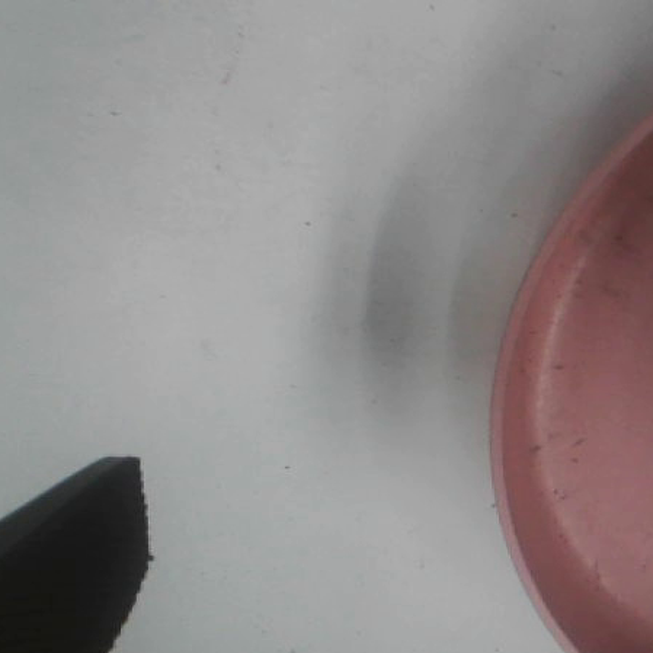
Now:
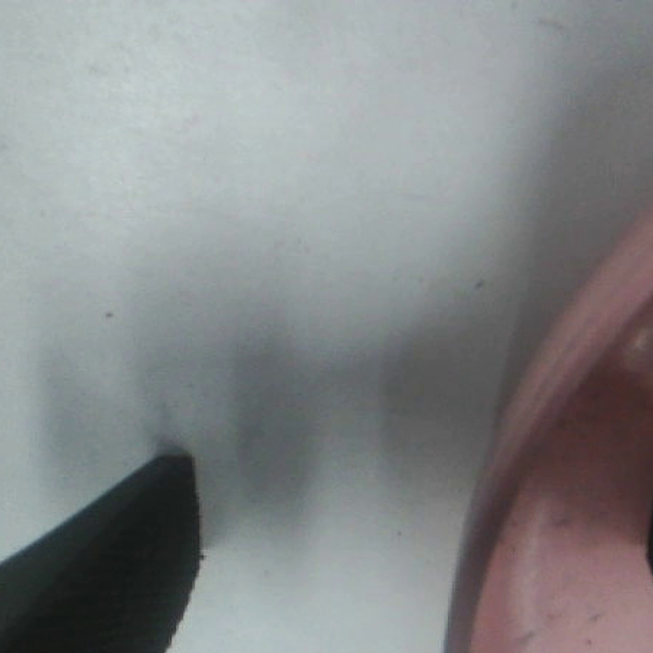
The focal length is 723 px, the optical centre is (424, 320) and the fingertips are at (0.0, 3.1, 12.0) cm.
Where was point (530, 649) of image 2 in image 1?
[538, 458]
